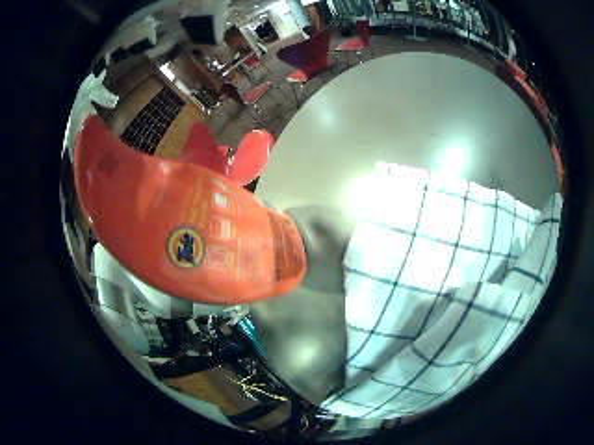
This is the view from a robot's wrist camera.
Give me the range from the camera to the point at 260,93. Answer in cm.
135.4 centimetres

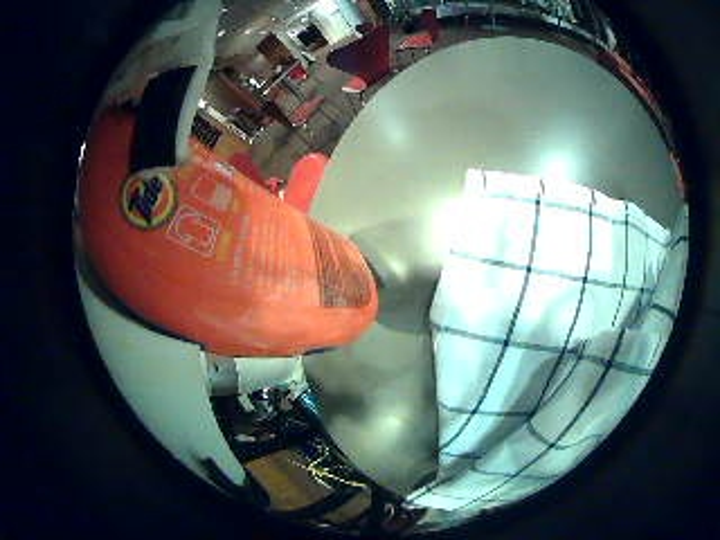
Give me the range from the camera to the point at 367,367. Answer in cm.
12.8 centimetres

